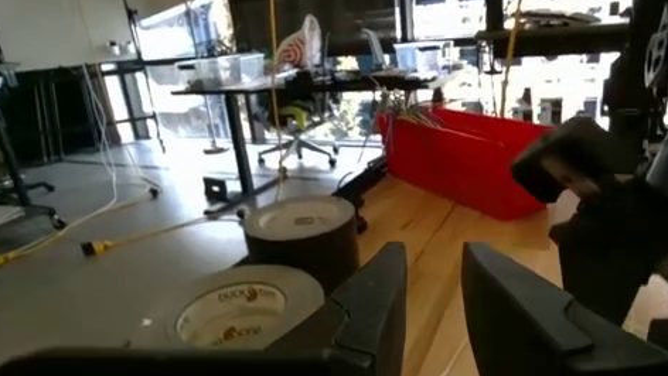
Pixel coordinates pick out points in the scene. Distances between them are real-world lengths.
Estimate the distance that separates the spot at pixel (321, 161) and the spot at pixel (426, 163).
~299 cm
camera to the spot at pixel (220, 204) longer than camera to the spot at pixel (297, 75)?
yes
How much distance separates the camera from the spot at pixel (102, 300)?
~216 cm
